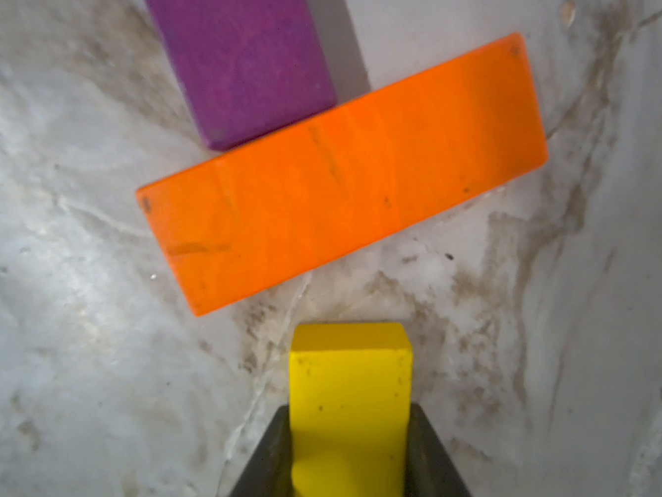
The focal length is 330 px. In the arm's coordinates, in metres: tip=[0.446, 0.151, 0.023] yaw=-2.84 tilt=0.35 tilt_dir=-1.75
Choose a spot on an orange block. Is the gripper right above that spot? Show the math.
Orange block: at (338, 175)
Spot straight below the gripper: (351, 422)
Gap right in the image ≈ -0.006 m
Gap up in the image ≈ 0.065 m
Image right, in the arm's axes = (cos(yaw), sin(yaw)) = (cos(-2.84), sin(-2.84)) = (-0.955, -0.297)
Image up, in the arm's axes = (-sin(yaw), cos(yaw)) = (0.297, -0.955)
Move = gap right * image right + gap up * image up = -0.006 * (-0.955, -0.297) + 0.065 * (0.297, -0.955) = (0.025, -0.060) m
New position = tip + move = (0.446, 0.151) + (0.025, -0.060) = (0.471, 0.091) m
Length of the move = sqrt(0.025^2 + (-0.060)^2) = 0.065 m
Lined up (within 0.02 m)? 0.065 >= 0.02, so no
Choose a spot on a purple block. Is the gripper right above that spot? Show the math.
Purple block: at (229, 39)
Spot straight below the gripper: (351, 422)
Gap right in the image ≈ -0.027 m
Gap up in the image ≈ 0.089 m
Image right, in the arm's axes = (cos(yaw), sin(yaw)) = (cos(-2.84), sin(-2.84)) = (-0.955, -0.297)
Image up, in the arm's axes = (-sin(yaw), cos(yaw)) = (0.297, -0.955)
Move = gap right * image right + gap up * image up = -0.027 * (-0.955, -0.297) + 0.089 * (0.297, -0.955) = (0.052, -0.077) m
New position = tip + move = (0.446, 0.151) + (0.052, -0.077) = (0.498, 0.074) m
Length of the move = sqrt(0.052^2 + (-0.077)^2) = 0.093 m
Lined up (within 0.02 m)? 0.093 >= 0.02, so no
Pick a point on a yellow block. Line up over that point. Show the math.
Yellow block: at (350, 365)
Spot straight below the gripper: (351, 422)
Gap right in the image ≈ -0.002 m
Gap up in the image ≈ 0.023 m
Image right, in the arm's axes = (cos(yaw), sin(yaw)) = (cos(-2.84), sin(-2.84)) = (-0.955, -0.297)
Image up, in the arm's axes = (-sin(yaw), cos(yaw)) = (0.297, -0.955)
Move = gap right * image right + gap up * image up = -0.002 * (-0.955, -0.297) + 0.023 * (0.297, -0.955) = (0.009, -0.021) m
New position = tip + move = (0.446, 0.151) + (0.009, -0.021) = (0.455, 0.130) m
Length of the move = sqrt(0.009^2 + (-0.021)^2) = 0.023 m
Lined up before moving (within 0.02 m)? 0.023 >= 0.02, so no
